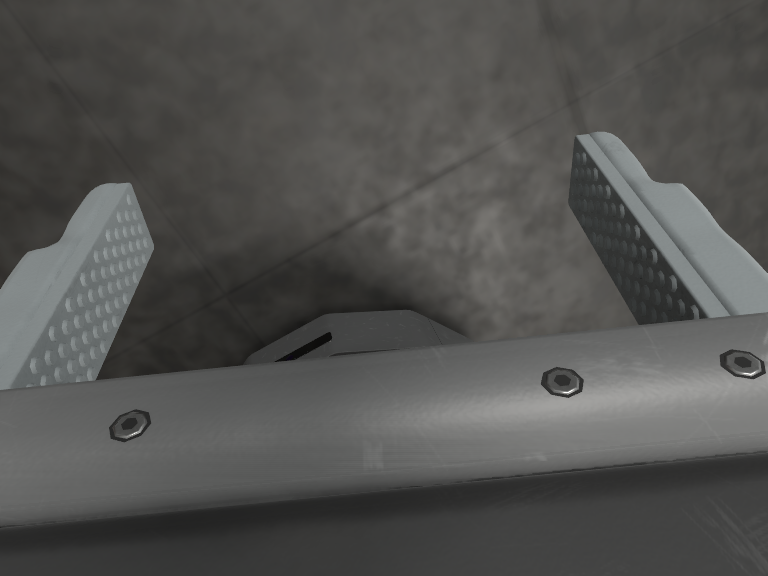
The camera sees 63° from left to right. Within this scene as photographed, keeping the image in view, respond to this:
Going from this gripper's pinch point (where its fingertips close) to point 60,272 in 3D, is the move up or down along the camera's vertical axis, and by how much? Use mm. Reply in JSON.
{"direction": "down", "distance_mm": 22}

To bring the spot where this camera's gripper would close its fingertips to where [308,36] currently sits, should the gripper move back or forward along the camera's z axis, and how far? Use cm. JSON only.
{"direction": "forward", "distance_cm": 65.0}

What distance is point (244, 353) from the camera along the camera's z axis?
1011mm

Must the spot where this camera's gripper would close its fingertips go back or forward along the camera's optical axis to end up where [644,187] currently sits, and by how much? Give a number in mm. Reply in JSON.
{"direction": "back", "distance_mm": 33}

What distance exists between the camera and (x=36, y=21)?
0.74m

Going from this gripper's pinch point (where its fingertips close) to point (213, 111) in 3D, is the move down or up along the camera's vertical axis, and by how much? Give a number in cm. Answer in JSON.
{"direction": "up", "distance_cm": 21.0}

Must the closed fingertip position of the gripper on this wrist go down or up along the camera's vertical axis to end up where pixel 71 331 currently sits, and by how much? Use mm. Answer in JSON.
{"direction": "down", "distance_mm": 33}

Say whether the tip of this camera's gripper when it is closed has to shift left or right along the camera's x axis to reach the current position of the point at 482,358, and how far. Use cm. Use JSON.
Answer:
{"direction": "right", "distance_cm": 1.9}

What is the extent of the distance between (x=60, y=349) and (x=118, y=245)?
37mm

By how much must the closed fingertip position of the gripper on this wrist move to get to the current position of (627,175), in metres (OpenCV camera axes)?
(0.060, 0.000, -0.026)

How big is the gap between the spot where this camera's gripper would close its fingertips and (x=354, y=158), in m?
0.76

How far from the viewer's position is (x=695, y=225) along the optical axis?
0.12m

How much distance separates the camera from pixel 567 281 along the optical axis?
1080mm

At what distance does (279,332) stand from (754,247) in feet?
2.83

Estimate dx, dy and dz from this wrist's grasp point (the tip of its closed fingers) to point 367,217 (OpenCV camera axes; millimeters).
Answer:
(-18, -82, 784)

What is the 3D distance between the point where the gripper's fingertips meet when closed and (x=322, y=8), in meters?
0.72

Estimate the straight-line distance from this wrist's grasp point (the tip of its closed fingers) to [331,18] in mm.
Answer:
725

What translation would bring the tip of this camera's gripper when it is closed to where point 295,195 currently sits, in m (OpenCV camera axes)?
(-0.121, -0.110, 0.745)

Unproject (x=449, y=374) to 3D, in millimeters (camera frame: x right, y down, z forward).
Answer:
(8, 10, 75)

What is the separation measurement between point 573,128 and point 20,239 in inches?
31.94
